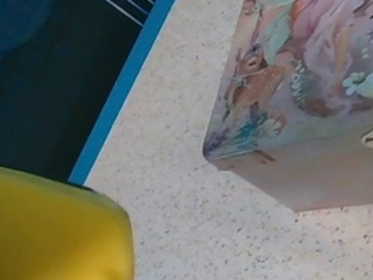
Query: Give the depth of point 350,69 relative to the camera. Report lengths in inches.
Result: 11.0 in
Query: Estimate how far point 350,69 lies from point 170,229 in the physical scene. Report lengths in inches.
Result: 9.9 in
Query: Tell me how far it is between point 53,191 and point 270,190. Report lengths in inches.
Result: 9.7 in
